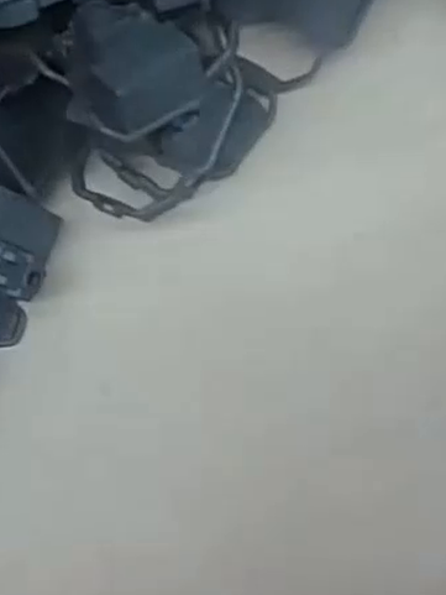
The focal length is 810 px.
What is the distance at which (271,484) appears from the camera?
402 mm

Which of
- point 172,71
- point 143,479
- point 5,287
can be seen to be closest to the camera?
point 172,71

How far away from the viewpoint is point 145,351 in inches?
15.61

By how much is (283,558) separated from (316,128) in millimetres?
210

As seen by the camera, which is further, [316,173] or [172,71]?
[316,173]

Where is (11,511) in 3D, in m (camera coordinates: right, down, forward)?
(-0.101, 0.102, 0.378)

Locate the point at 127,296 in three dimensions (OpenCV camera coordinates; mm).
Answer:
(-46, 0, 393)

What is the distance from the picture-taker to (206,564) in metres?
0.389

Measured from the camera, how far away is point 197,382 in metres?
0.402

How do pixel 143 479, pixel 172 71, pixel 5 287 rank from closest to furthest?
pixel 172 71, pixel 5 287, pixel 143 479

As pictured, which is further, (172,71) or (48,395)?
(48,395)

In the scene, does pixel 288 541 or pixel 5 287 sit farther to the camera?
pixel 288 541

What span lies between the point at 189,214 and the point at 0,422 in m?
0.134

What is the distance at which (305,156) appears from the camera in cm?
40.4

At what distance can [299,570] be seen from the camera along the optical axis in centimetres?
39.3

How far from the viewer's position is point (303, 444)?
0.405 metres

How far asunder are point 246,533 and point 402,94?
22.3cm

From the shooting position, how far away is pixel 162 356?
39.9cm

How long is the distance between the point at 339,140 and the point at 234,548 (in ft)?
0.671

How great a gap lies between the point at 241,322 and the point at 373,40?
145mm

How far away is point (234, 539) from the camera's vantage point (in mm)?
394

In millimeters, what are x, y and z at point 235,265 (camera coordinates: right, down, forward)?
(6, -15, 404)

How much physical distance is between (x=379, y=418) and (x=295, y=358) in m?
0.051
